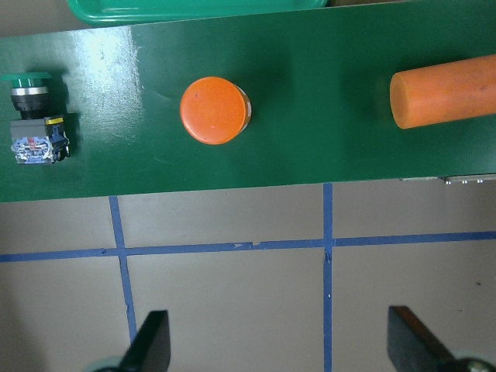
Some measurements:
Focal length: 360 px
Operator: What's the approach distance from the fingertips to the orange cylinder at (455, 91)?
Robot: Roughly 12.3 centimetres.
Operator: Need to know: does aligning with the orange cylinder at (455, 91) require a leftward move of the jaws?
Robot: No.
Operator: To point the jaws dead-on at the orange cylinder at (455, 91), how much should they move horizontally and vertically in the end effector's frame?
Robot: Right: 14.2 centimetres and up: 11.6 centimetres.
